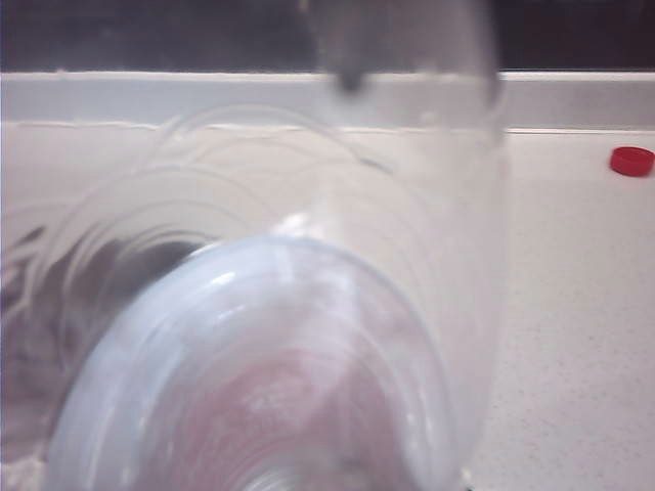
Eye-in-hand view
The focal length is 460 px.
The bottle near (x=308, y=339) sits 0.26 metres from the camera.
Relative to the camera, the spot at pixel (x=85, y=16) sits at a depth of 0.48 metres.
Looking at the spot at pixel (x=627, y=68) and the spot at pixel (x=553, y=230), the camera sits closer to the spot at pixel (x=553, y=230).
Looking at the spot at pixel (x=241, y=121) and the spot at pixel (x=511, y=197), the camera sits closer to the spot at pixel (x=511, y=197).
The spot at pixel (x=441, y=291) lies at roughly 0.29 metres from the camera.
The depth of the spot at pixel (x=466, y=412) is 0.22 metres.
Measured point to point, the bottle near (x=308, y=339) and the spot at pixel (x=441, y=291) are 0.09 metres apart.
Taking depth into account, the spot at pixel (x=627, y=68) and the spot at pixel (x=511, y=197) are 0.21 metres apart.
